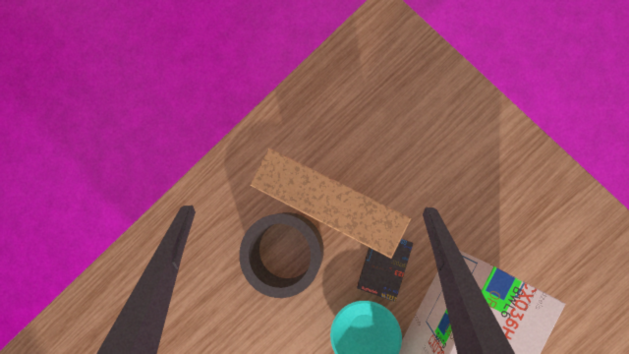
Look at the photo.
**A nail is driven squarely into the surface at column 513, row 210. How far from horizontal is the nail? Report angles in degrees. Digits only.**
90

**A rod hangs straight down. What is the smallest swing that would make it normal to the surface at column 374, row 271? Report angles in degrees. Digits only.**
0

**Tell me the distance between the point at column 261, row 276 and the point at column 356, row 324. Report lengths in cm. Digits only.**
14

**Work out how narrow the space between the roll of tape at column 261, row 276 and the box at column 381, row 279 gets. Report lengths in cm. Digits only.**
5

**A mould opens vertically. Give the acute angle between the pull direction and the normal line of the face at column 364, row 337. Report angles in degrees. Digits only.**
0

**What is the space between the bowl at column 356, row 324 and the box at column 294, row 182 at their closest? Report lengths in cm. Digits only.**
8

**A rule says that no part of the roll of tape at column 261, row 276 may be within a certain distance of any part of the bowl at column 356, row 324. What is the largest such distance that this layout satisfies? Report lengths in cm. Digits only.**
5

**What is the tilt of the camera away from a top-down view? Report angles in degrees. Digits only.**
7

